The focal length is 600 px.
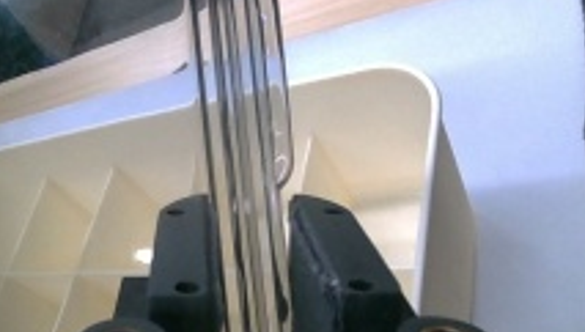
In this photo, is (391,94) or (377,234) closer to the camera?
(391,94)

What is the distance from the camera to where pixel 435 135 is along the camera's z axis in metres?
0.191

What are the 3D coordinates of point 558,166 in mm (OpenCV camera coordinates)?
(102, 1, 250)

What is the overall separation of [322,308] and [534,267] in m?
0.172

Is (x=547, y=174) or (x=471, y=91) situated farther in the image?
(x=471, y=91)

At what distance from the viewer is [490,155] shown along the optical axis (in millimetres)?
266

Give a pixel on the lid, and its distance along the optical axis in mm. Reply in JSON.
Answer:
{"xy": [31, 89], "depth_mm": 184}

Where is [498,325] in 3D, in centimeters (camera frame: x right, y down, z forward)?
(7.3, 5.8, 22.5)

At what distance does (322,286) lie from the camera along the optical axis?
8.2 centimetres

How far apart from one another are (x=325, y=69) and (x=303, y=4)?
10.3 cm

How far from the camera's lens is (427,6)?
33.6 cm

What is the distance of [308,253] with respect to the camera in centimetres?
9.0

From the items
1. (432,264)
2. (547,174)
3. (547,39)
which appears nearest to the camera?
(432,264)

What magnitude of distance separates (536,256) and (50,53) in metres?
0.185

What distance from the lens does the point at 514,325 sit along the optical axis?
223 millimetres

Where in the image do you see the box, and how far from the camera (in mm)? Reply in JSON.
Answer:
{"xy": [388, 155], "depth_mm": 255}

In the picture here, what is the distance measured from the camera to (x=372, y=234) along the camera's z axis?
26.9cm

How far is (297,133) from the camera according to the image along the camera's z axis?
0.834 feet

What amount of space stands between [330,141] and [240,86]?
159mm
